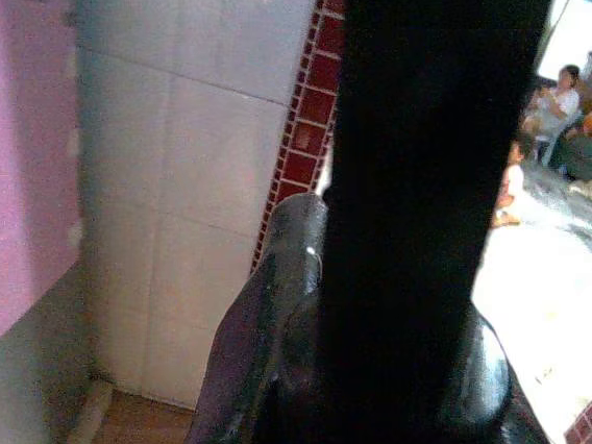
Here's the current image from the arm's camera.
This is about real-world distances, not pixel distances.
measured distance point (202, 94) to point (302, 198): 0.559 metres.
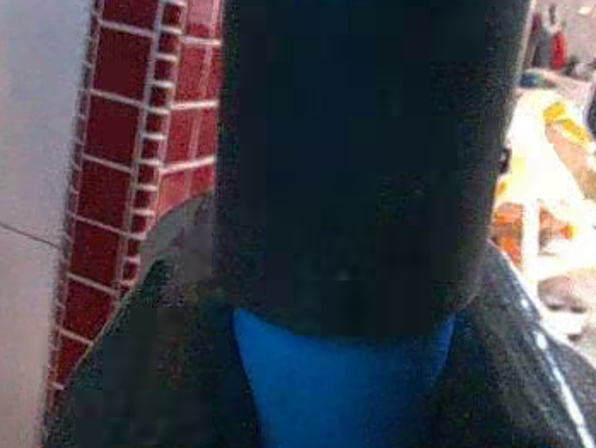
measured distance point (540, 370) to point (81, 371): 0.042 metres.
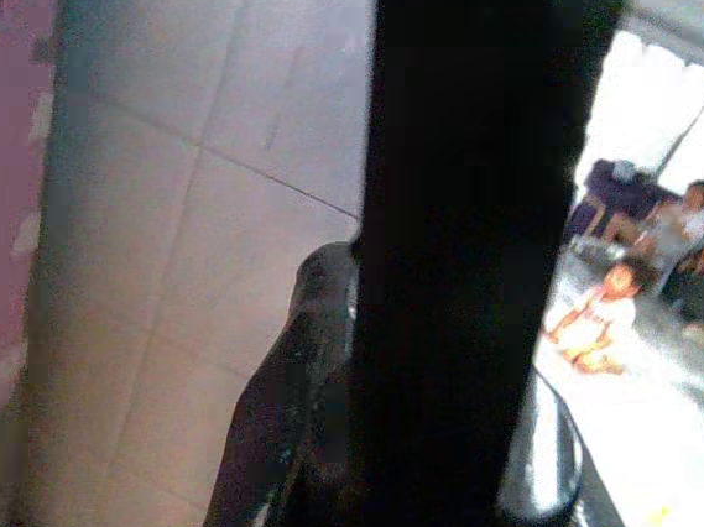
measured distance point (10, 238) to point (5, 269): 0.027 metres.
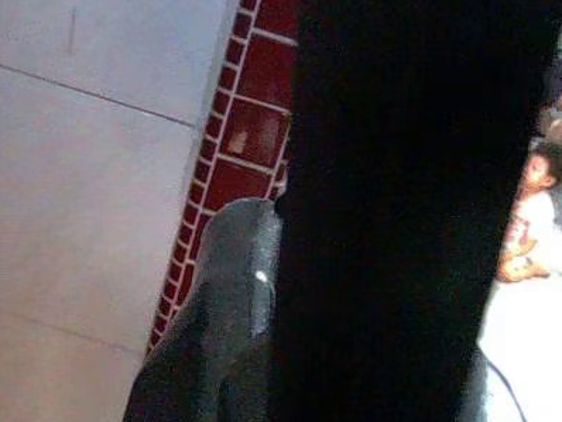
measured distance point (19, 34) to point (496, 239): 0.444 metres.
